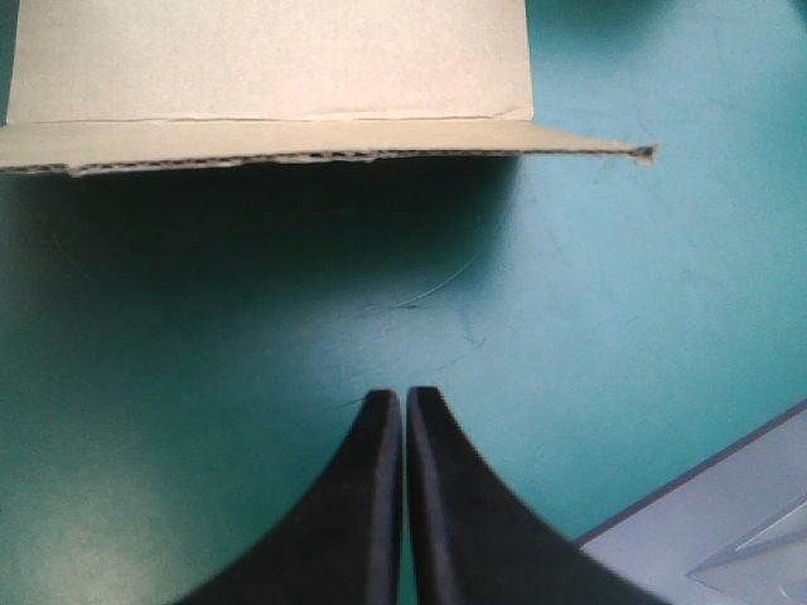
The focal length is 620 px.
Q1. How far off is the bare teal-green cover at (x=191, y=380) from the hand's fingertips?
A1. 4 in

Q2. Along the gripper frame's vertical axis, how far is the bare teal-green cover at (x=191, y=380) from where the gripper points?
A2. 1 in down

